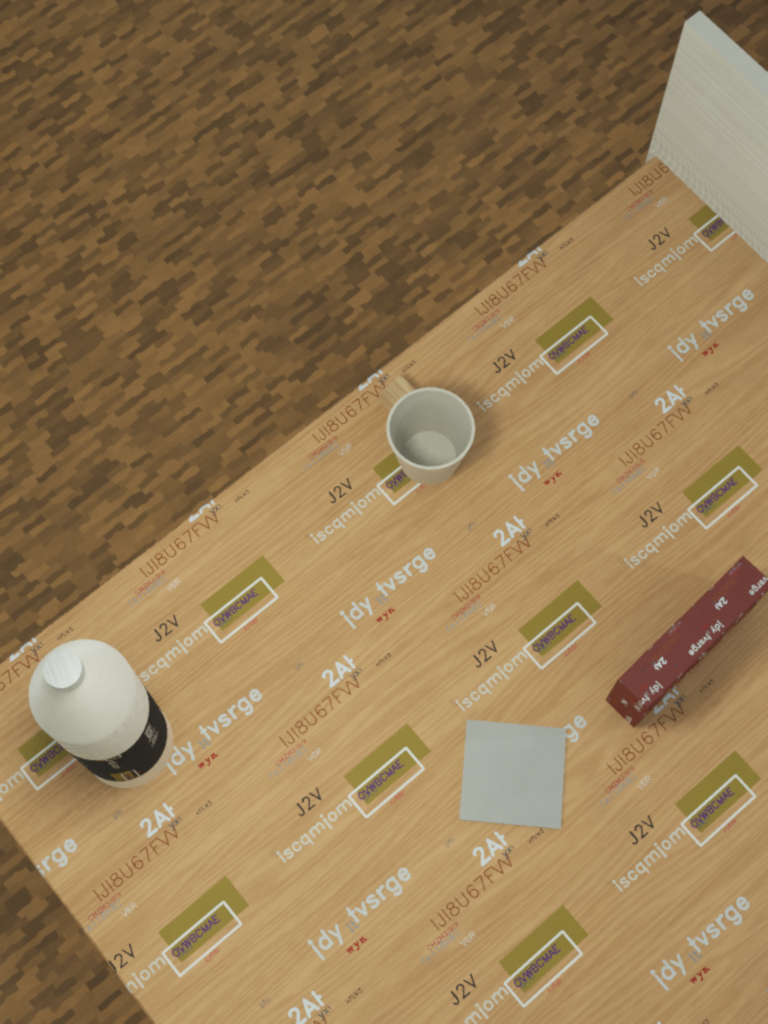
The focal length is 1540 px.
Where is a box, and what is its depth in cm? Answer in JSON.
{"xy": [688, 641], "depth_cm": 142.7}
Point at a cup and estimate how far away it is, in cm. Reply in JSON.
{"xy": [430, 433], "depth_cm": 159.3}
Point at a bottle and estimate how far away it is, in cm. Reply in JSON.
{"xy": [101, 713], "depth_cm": 124.5}
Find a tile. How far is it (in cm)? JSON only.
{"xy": [513, 774], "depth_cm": 147.8}
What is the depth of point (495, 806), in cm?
146.8
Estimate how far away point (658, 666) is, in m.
1.420
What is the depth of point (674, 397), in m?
1.608
